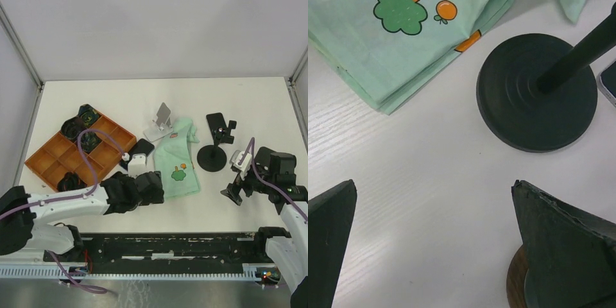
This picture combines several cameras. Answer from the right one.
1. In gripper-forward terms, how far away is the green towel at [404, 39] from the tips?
160 mm
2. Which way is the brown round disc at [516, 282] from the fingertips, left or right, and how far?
Right 68 mm
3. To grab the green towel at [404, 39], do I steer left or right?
Left
